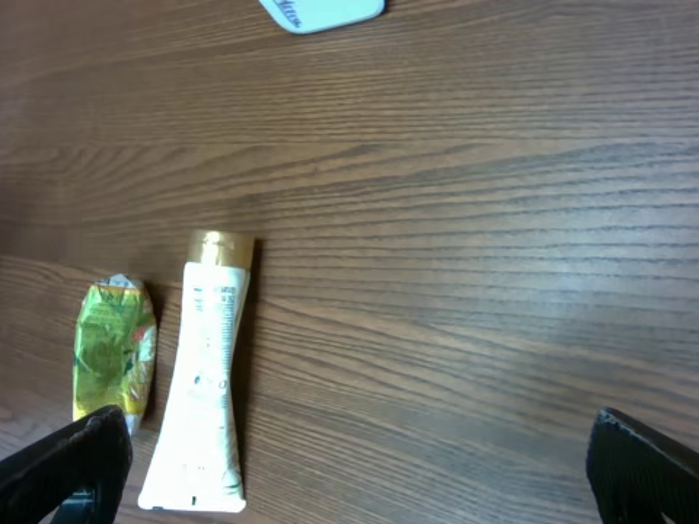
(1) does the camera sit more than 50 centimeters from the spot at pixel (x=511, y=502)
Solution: No.
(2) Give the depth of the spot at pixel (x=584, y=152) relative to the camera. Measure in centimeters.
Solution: About 27.6 centimeters.
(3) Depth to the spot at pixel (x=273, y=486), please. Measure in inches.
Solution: The camera is 13.8 inches from the spot at pixel (x=273, y=486).
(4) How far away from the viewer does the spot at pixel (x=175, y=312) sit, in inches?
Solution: Around 16.1 inches.
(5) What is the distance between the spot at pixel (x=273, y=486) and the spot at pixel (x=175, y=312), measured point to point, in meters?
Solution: Just about 0.166 meters.
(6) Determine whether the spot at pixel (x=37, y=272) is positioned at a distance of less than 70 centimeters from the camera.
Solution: Yes.
